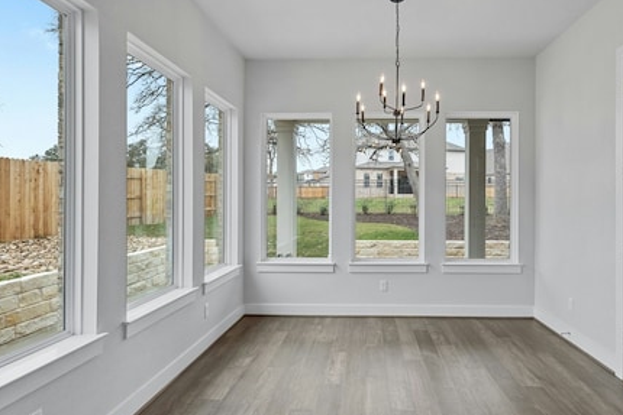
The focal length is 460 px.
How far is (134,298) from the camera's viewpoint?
3.06m

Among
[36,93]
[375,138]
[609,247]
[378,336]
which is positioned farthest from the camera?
[375,138]

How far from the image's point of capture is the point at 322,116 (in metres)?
5.09

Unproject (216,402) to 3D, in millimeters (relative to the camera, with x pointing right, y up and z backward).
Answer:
(-576, -1216, -2932)

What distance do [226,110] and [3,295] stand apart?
3.16 metres

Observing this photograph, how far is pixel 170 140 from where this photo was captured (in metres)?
3.55

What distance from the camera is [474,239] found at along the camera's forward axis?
489 cm

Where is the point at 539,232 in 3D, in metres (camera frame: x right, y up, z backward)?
(2.44, -0.26, -4.62)

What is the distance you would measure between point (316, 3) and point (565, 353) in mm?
3516

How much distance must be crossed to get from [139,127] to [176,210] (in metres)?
0.76

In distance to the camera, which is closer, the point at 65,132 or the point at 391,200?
the point at 65,132

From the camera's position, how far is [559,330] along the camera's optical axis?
4.08 m

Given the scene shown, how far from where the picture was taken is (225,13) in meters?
3.89

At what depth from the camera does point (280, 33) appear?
430cm

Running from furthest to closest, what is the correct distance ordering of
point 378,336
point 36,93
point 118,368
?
point 378,336 → point 118,368 → point 36,93

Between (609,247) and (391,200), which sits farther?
(391,200)

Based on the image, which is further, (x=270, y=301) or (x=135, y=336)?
(x=270, y=301)

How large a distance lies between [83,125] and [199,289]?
68.9 inches

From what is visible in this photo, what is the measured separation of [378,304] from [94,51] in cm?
363

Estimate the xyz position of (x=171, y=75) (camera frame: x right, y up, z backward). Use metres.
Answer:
(-1.02, 0.98, -3.49)

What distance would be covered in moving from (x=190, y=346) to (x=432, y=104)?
335 cm

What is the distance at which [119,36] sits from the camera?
2.65 m

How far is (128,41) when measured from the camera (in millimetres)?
2805
